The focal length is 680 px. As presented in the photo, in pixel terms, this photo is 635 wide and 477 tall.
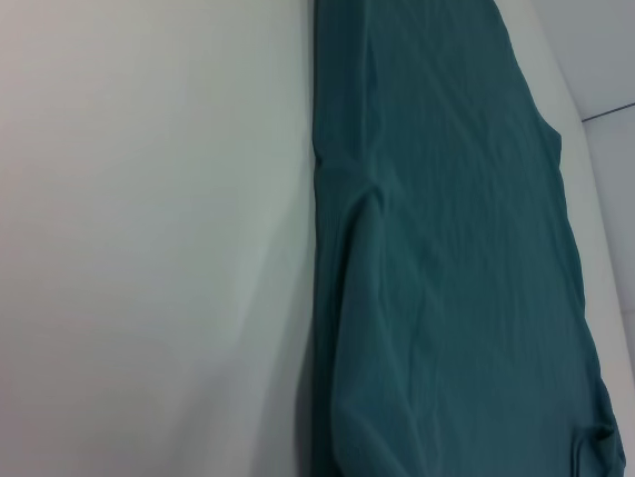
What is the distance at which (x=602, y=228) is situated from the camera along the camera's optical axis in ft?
3.509

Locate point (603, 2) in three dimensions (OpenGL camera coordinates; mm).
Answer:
(418, 346, -1012)

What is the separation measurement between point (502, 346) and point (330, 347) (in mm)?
216

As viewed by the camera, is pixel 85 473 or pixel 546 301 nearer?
pixel 85 473

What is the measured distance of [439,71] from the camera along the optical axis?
1.531 feet

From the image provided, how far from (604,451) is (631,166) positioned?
0.717m

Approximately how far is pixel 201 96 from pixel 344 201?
0.246 ft

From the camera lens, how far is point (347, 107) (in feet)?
0.933

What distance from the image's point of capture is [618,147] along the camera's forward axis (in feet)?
3.785

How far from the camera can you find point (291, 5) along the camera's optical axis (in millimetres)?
289

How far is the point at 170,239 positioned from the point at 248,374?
0.151ft

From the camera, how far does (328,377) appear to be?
233mm

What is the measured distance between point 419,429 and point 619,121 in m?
1.047

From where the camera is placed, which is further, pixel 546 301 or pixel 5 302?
pixel 546 301

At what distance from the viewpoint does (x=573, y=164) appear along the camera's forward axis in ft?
3.161

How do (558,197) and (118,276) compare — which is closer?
(118,276)

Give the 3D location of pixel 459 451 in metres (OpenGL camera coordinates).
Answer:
(0.065, -0.098, -0.314)

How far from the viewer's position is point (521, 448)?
0.401m

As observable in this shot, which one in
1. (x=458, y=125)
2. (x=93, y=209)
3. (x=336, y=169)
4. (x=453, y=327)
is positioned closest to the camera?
(x=93, y=209)

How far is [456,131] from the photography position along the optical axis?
1.530 ft

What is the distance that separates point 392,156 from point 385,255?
0.073m

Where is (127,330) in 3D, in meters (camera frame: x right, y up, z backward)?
(-0.045, -0.022, -0.159)

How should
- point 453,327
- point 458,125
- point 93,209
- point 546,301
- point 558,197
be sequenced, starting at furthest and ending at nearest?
1. point 558,197
2. point 546,301
3. point 458,125
4. point 453,327
5. point 93,209
